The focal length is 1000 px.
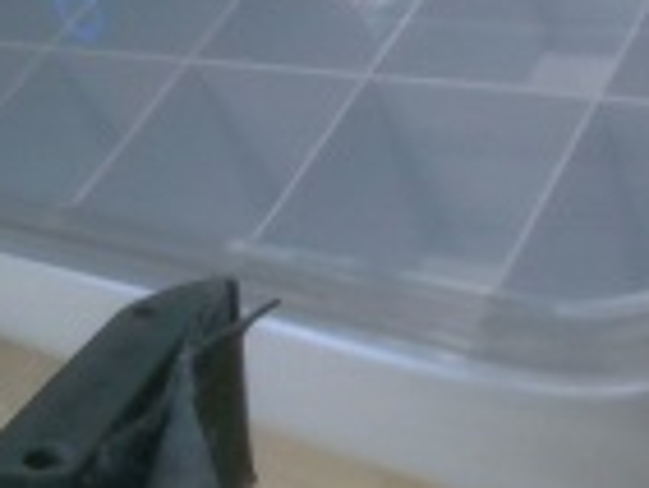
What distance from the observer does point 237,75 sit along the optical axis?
0.872 ft

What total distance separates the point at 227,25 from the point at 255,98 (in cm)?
3.6

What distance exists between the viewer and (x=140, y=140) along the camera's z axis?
0.872ft

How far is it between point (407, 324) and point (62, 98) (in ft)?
0.55

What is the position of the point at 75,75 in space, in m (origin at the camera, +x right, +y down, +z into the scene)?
(-0.068, -0.047, 0.297)

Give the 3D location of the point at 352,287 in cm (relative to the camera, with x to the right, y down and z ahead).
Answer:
(0.5, 0.7, 16.7)

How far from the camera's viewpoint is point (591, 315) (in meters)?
0.14

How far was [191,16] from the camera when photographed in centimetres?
29.2

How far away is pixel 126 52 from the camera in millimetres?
295

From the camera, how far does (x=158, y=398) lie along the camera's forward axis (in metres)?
0.08

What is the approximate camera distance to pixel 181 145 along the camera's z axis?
0.26 m

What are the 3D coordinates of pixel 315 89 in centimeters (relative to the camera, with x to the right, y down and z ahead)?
(-0.1, -3.7, 24.8)

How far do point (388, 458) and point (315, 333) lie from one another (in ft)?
0.21

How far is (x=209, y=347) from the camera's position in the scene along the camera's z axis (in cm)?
9.1

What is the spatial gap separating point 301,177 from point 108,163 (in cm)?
5.9

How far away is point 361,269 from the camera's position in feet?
0.55
